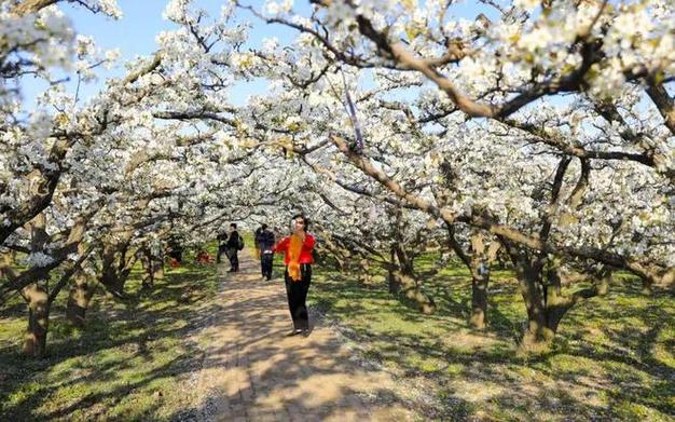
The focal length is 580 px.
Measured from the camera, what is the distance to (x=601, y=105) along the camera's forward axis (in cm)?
754

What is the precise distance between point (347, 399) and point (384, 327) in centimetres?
623

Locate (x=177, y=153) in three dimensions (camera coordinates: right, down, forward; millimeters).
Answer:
(-3250, -1160, 11703)

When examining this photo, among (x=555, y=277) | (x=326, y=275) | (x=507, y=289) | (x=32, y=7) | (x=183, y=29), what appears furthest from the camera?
(x=326, y=275)

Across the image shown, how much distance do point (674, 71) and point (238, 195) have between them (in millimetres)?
15003

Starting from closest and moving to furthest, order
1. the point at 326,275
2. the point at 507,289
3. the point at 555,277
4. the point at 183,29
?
the point at 183,29, the point at 555,277, the point at 507,289, the point at 326,275

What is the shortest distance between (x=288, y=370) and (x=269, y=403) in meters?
1.72

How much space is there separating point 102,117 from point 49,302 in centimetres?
611

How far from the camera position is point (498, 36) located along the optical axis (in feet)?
11.5

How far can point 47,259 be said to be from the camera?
961 centimetres

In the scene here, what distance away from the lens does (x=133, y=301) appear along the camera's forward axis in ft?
68.5

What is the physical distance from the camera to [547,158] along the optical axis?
17.8 metres

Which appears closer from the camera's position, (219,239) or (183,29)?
(183,29)

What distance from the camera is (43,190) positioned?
7.87 m

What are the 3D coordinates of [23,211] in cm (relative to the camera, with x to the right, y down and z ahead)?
(-404, 0, 741)

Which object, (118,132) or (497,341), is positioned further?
(497,341)

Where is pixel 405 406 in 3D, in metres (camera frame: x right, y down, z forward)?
(0.98, 2.81, 8.29)

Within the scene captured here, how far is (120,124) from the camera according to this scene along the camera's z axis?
8719 mm

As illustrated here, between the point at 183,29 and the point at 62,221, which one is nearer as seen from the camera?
the point at 183,29

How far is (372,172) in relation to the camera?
580cm

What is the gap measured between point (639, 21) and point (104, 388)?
9.71 metres

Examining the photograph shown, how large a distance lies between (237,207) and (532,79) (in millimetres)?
16353

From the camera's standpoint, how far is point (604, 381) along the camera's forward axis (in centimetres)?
1033
